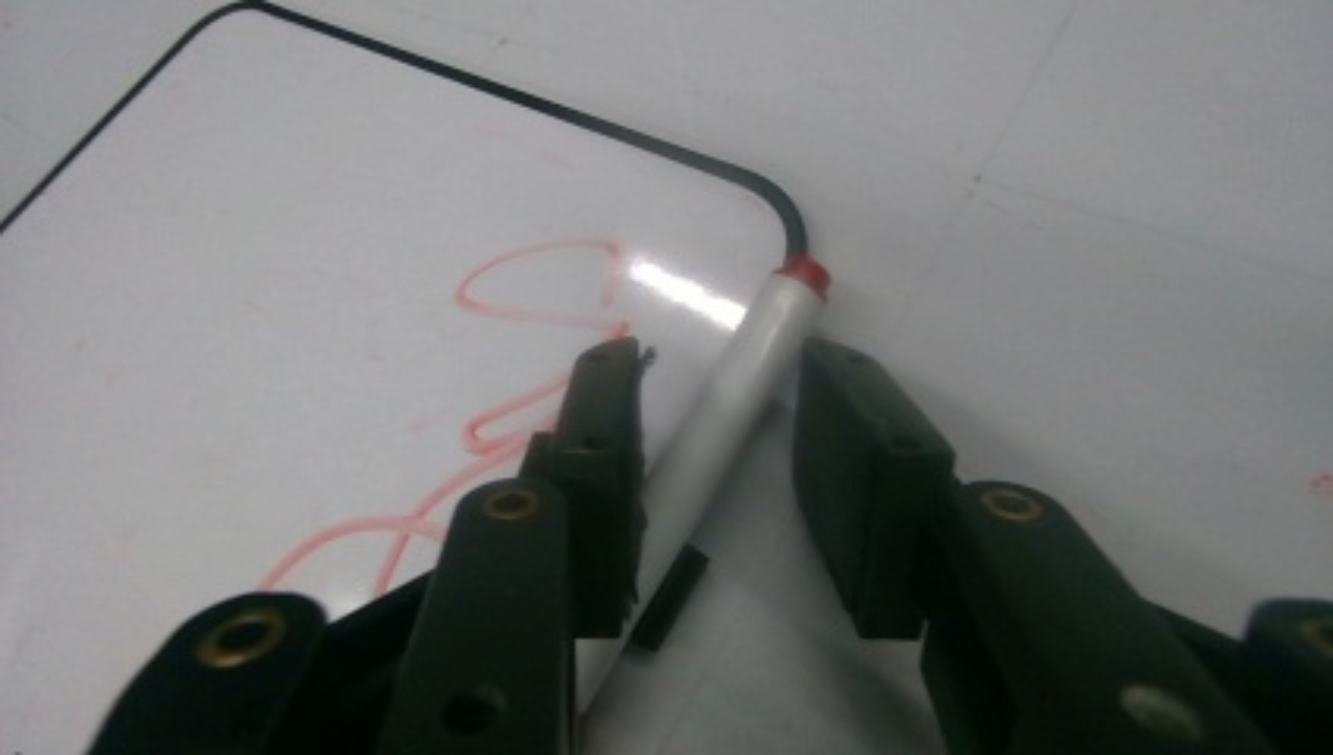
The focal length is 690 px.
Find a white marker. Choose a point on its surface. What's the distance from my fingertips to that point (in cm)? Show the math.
Where the fingertips would meet: pixel (719, 417), depth ~ 11.2 cm
White marker: pixel (756, 363), depth ~ 11.2 cm
Forward = object depth - fingertip depth = 11.2 - 11.2 = 0.0 cm
Right of the fingertips ~ 0.6 cm
Down from the fingertips ~ -0.9 cm
Distance = sqrt(forward**2 + right**2 + down**2) = sqrt(0.0**2 + 0.6**2 + (-0.9)**2) = 1.1 cm
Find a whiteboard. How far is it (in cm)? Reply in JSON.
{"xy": [331, 253], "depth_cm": 15.4}
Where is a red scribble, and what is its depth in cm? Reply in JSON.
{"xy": [501, 448], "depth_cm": 12.4}
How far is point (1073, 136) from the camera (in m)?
0.12
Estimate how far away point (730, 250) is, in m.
0.13
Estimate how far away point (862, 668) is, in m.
0.10
